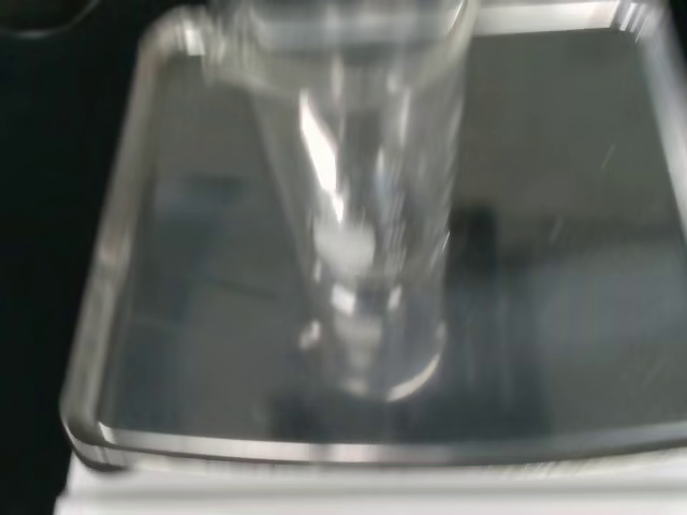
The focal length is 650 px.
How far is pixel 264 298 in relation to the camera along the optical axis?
0.204m

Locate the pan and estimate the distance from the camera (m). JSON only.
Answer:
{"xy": [570, 269], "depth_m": 0.198}

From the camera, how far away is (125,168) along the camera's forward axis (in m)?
0.230

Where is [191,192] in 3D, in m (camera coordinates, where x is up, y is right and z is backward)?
(0.023, -0.053, -0.225)

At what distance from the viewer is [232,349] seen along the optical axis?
19.7 centimetres

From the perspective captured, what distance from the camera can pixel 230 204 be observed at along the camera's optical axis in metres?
0.221

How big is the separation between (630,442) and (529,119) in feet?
0.359

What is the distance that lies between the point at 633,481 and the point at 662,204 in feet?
0.276

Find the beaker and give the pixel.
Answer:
(359,205)

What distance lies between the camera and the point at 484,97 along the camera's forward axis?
0.231m

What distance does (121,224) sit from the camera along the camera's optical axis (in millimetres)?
221

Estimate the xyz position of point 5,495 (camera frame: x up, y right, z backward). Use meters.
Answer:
(-0.072, -0.104, -0.201)

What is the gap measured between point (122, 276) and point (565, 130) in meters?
0.154

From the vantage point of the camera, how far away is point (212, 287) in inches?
8.17

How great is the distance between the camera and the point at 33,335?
22.3 cm

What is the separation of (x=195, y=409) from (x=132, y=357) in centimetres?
2.7
